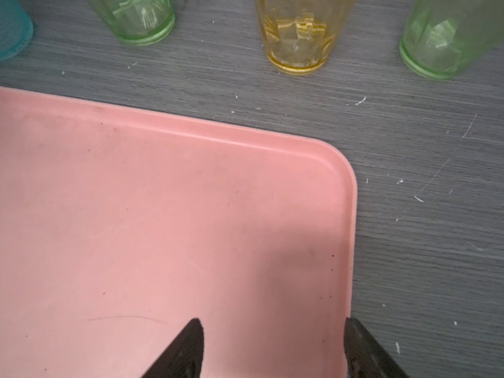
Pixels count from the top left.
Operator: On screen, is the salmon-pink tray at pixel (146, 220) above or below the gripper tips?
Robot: above
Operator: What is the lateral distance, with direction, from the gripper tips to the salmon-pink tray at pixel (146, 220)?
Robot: 90 mm left
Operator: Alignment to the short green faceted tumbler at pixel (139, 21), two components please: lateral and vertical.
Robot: 111 mm left / 129 mm up
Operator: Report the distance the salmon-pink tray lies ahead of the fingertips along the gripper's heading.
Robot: 74 mm
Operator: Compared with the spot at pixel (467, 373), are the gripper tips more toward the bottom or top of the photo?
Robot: top
